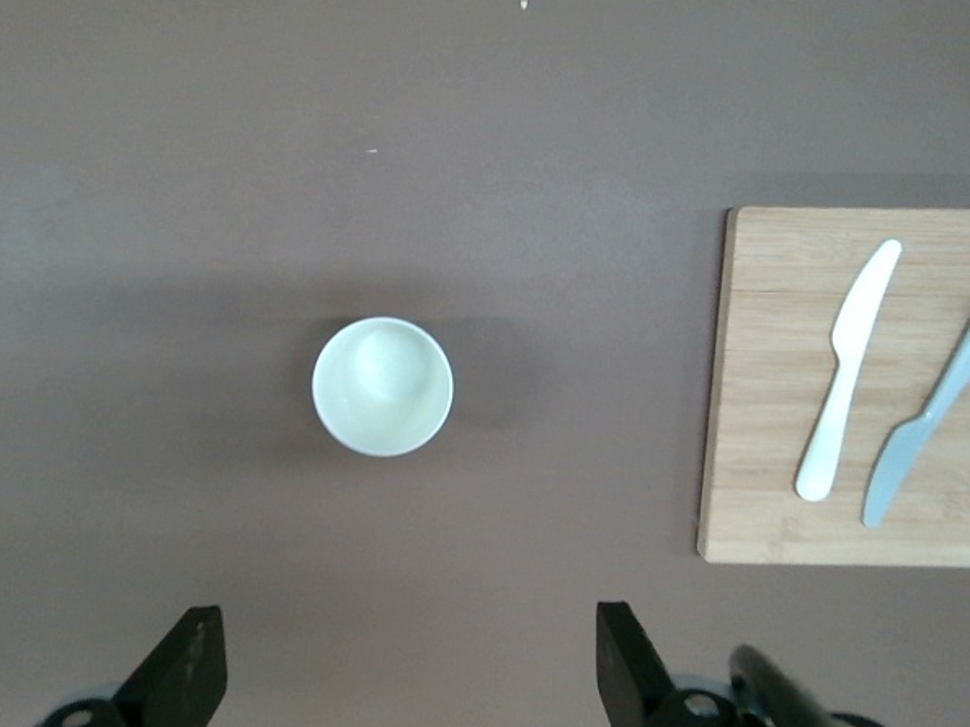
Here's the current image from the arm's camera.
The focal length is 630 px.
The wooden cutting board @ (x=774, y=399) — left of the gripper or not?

no

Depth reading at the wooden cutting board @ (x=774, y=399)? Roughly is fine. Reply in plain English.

409 millimetres.

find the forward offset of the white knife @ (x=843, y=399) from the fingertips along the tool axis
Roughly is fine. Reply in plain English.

244 millimetres along the approach axis.

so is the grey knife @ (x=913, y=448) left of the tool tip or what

no

